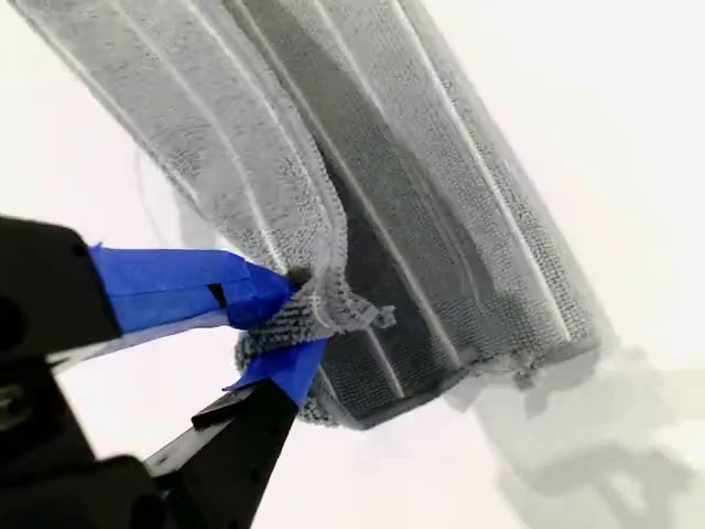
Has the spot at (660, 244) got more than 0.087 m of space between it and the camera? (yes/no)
yes

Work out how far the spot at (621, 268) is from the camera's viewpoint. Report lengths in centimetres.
16.0 cm

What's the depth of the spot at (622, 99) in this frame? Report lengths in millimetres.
156 mm

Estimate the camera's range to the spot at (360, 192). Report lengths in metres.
0.177 m

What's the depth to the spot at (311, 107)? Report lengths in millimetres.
182 mm

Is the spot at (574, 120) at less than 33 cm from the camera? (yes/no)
yes

